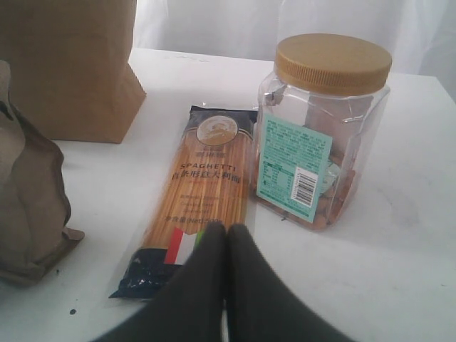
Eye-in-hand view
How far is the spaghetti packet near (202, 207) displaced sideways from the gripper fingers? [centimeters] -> left: 2.0
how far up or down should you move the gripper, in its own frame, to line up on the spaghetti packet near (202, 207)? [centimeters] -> down: 8.9
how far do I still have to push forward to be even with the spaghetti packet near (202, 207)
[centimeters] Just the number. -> 19.0
